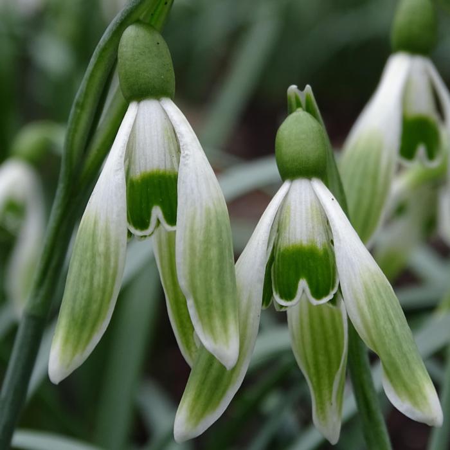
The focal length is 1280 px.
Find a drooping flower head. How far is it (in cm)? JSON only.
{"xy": [157, 208], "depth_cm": 12.4}
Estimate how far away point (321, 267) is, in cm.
12.3
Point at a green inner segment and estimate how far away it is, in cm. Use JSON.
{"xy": [304, 270], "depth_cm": 12.3}
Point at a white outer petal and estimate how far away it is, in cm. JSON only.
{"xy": [247, 318], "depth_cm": 12.2}
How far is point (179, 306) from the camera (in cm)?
12.9
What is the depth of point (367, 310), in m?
0.118
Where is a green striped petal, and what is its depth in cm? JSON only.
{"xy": [94, 264], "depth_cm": 11.9}
